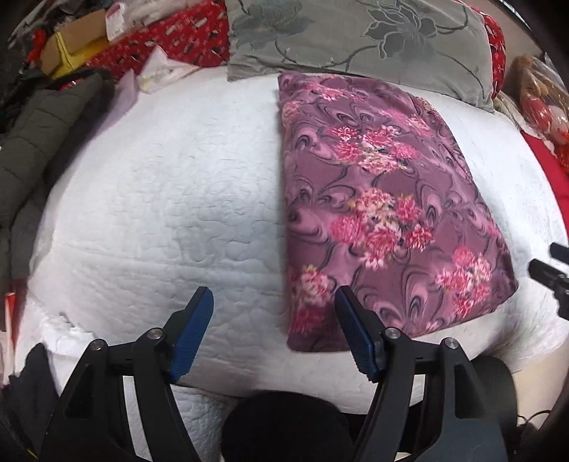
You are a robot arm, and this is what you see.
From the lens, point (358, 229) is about 5.4 inches away.
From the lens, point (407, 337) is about 2.6 inches away.
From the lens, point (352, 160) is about 6.2 inches away.
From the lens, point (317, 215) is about 5.5 inches away.
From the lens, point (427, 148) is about 6.3 inches away.
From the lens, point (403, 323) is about 4.6 inches away.
